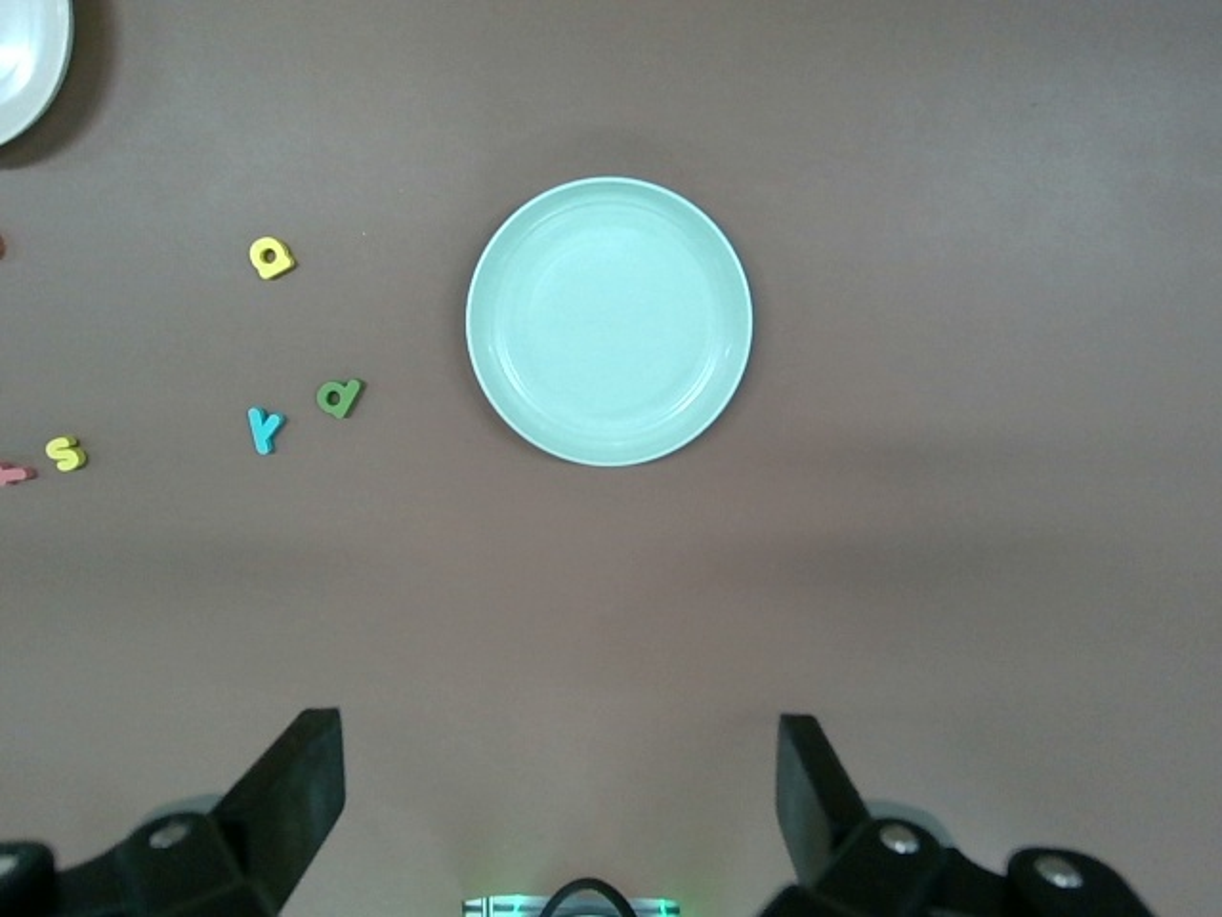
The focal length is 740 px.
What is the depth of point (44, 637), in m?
0.592
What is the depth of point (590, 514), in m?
0.574
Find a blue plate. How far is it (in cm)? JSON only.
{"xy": [608, 304], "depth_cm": 53.0}
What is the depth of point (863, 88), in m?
0.500
